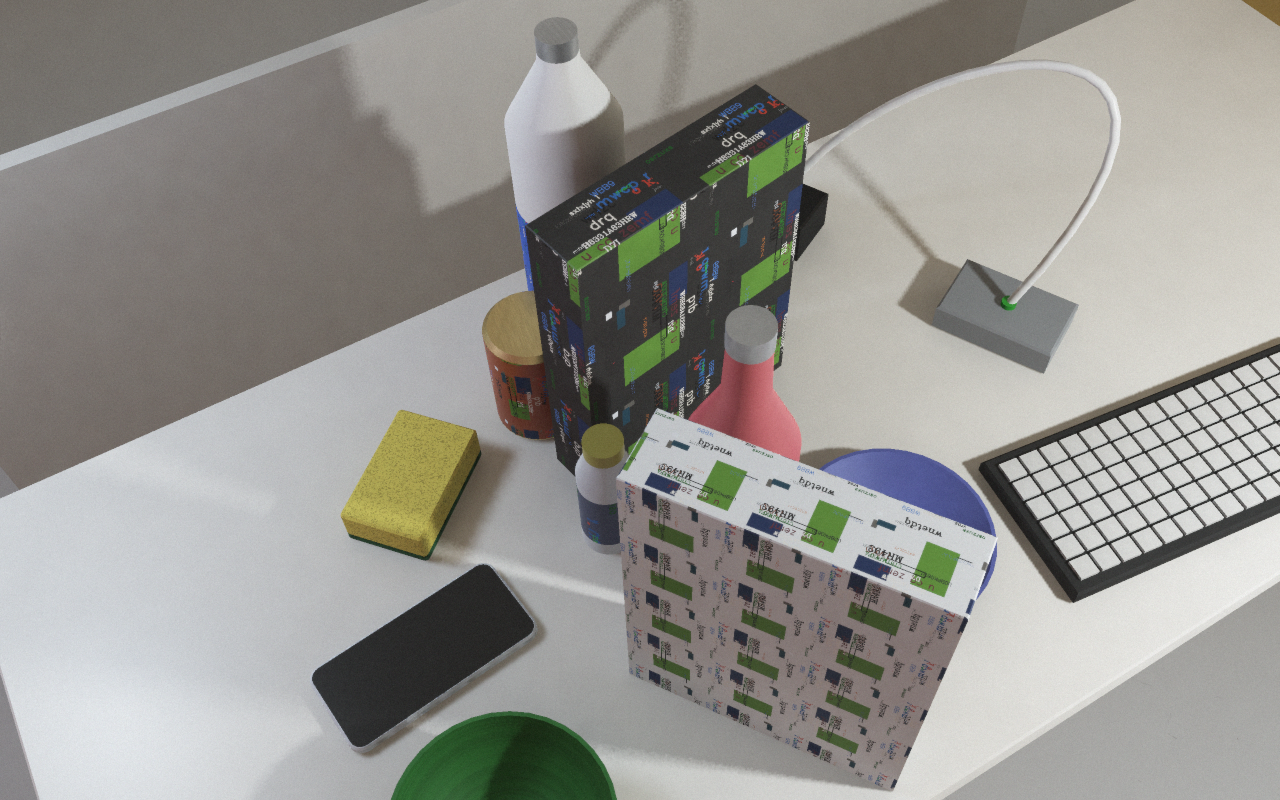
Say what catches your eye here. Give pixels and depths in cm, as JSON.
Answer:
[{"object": "sponge", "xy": [412, 485], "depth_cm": 95.4}, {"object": "bottle", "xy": [600, 486], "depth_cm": 87.8}]

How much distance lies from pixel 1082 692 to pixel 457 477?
1.615 feet

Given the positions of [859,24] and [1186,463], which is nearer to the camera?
[1186,463]

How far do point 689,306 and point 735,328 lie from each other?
191 mm

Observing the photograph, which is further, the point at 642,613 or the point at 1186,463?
the point at 1186,463

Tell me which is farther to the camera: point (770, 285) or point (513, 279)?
point (513, 279)

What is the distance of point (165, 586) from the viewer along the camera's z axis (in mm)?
945

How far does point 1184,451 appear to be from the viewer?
977mm

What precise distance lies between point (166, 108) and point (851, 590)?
790mm

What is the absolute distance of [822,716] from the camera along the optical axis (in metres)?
0.796

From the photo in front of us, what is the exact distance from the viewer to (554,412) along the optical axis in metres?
0.945

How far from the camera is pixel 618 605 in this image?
0.927 meters

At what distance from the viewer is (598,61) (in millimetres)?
1332

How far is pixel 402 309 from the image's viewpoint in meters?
1.450

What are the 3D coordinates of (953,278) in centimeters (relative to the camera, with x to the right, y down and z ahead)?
(28.4, -11.0, 111.2)

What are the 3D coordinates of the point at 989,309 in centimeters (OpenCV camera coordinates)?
(30.1, -7.8, 105.4)

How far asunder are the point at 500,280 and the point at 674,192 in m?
0.358

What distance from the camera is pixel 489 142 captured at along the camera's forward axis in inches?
52.50
